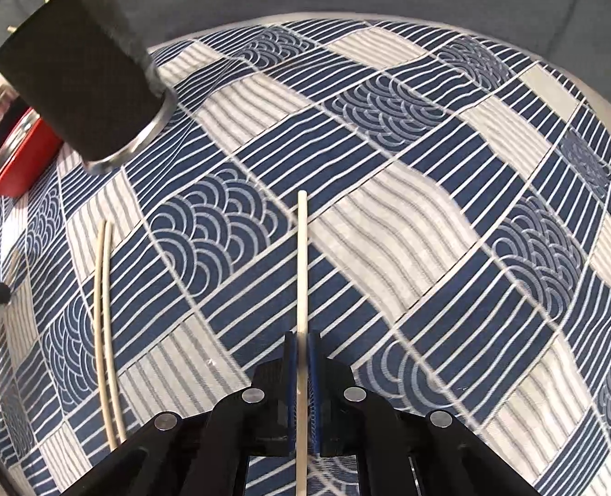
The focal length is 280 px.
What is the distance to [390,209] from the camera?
0.504 feet

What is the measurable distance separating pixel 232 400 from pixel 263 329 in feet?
0.212

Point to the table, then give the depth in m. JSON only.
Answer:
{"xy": [457, 241], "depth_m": 0.142}

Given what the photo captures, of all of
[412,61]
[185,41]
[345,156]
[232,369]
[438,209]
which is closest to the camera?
[232,369]

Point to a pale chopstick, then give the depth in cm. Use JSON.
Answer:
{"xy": [302, 259], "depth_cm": 14.6}

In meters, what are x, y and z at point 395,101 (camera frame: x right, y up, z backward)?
(0.069, 0.114, -0.189)

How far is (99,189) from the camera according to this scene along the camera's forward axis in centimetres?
19.2

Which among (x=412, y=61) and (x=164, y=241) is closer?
(x=164, y=241)

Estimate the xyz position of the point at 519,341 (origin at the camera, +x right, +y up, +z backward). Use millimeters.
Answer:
(119, -48, -116)

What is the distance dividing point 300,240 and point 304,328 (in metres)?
0.047

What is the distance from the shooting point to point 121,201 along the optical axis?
183 millimetres

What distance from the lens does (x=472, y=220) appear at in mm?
146

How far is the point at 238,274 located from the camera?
0.489ft

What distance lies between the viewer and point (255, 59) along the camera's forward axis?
23.0 centimetres

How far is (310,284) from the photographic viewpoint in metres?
0.143

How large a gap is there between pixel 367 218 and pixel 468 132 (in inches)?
4.47

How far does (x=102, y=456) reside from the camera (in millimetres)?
111

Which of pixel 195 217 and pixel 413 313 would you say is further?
pixel 195 217

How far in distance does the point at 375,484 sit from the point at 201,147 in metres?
0.212
